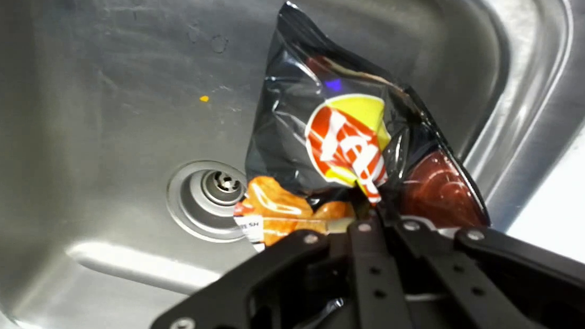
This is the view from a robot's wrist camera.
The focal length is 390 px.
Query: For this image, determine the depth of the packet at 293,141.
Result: The z-distance from the camera to the packet at 293,141 is 15cm.
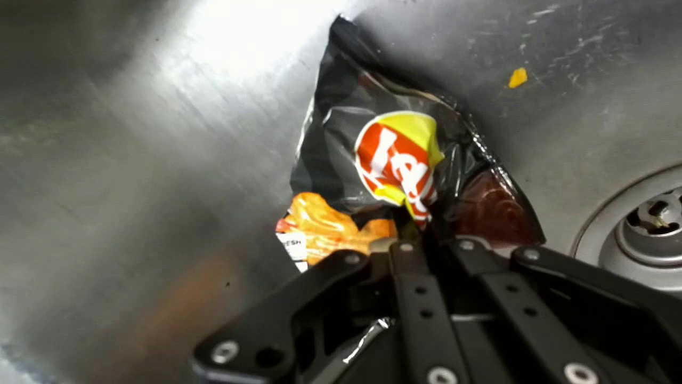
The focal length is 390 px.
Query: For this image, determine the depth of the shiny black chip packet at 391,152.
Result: The z-distance from the camera to the shiny black chip packet at 391,152 is 15cm.
